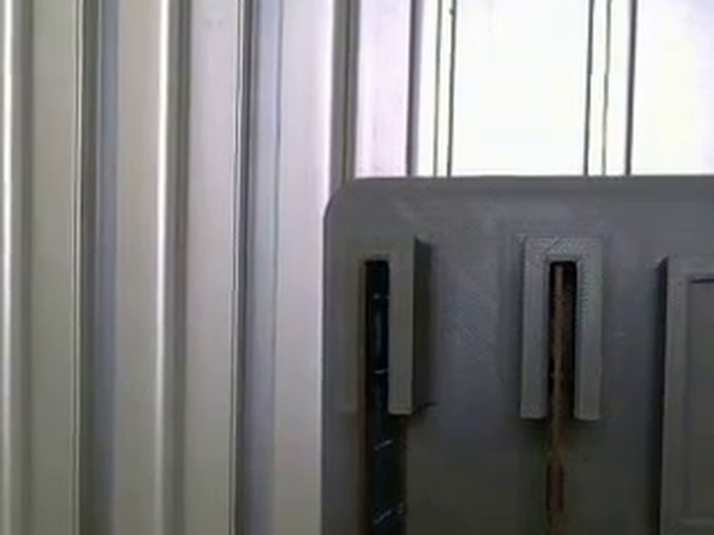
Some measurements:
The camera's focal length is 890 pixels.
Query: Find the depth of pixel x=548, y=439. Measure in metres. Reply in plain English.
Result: Seen from the camera, pixel x=548, y=439 lies at a depth of 0.182 m.
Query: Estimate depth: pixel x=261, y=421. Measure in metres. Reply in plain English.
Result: Measured from the camera, pixel x=261, y=421 is 0.206 m away.
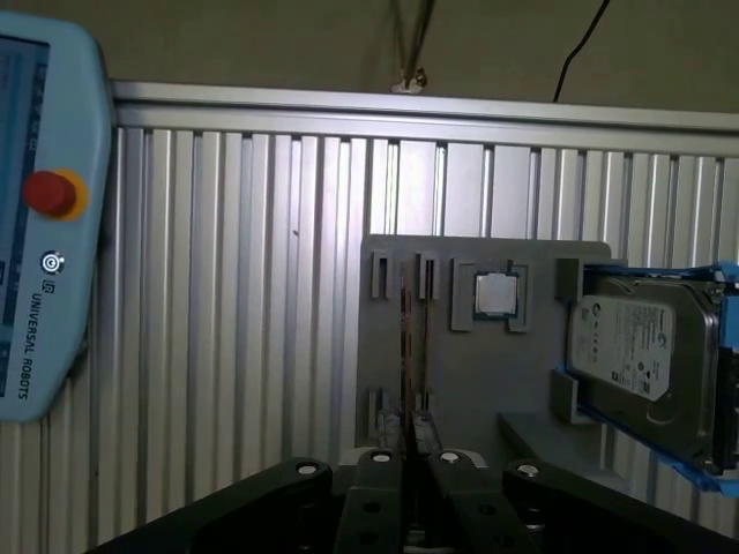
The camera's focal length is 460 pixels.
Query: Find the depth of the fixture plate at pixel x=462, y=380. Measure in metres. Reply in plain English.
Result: Seen from the camera, the fixture plate at pixel x=462, y=380 lies at a depth of 0.375 m.
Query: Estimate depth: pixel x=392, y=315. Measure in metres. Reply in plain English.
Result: Measured from the camera, pixel x=392, y=315 is 0.371 m away.
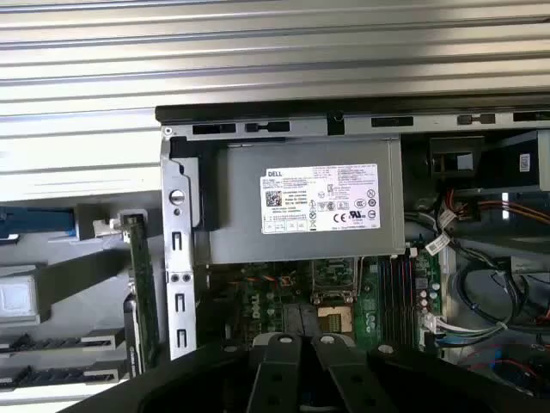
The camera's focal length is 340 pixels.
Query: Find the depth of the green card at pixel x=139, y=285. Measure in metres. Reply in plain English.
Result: Seen from the camera, the green card at pixel x=139, y=285 lies at a depth of 0.307 m.
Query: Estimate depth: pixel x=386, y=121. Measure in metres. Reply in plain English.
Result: Measured from the camera, pixel x=386, y=121 is 0.213 m away.
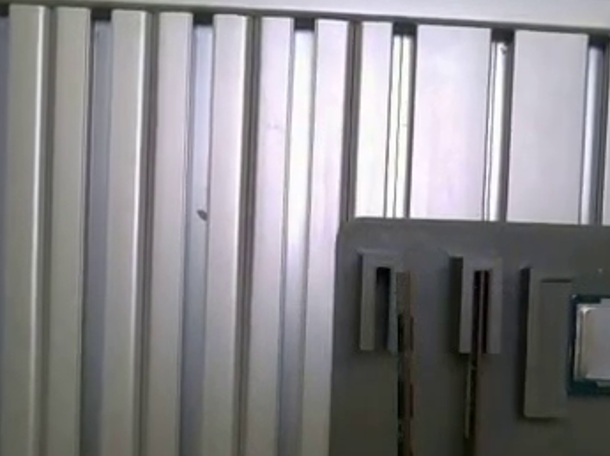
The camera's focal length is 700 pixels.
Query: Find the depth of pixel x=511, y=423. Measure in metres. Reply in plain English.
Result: Seen from the camera, pixel x=511, y=423 lies at a depth of 0.266 m.
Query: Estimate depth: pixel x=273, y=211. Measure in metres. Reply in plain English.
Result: Measured from the camera, pixel x=273, y=211 is 0.281 m away.
